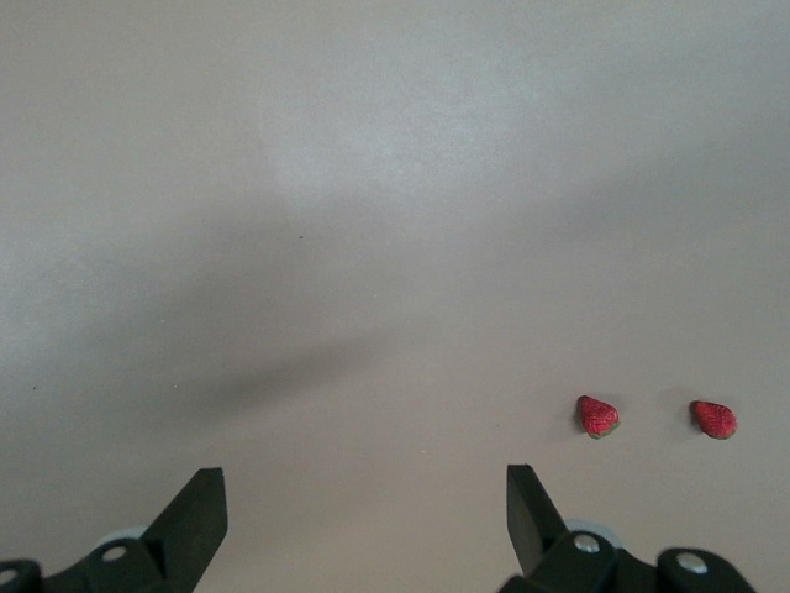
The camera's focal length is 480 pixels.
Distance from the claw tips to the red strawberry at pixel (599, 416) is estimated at 0.32 m.
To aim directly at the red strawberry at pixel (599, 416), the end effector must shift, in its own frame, down.
